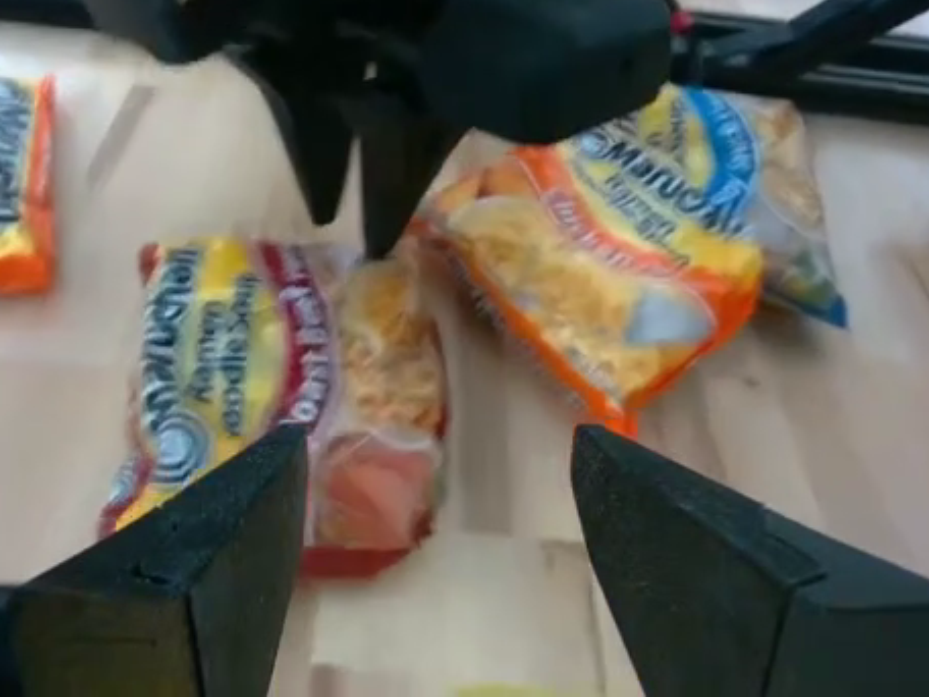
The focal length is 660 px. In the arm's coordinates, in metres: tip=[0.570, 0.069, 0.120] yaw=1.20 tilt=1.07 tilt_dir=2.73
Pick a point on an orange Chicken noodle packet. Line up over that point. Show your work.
Orange Chicken noodle packet: at (591, 235)
Going straight down, the gripper lands at: (390, 652)
Offset right in the image ≈ 0.077 m
Offset up in the image ≈ 0.142 m
Image right, in the arm's axes = (cos(yaw), sin(yaw)) = (cos(1.20), sin(1.20)) = (0.362, 0.932)
Image up, in the arm's axes = (-sin(yaw), cos(yaw)) = (-0.932, 0.362)
Move = offset right × image right + offset up × image up = 0.077 × (0.362, 0.932) + 0.142 × (-0.932, 0.362) = (-0.104, 0.123) m
New position = tip + move = (0.570, 0.069) + (-0.104, 0.123) = (0.466, 0.192) m
Length of the move = √((-0.104)² + 0.123²) = 0.161 m
Lined up already (within 0.02 m)? 0.161 ≥ 0.02, so no
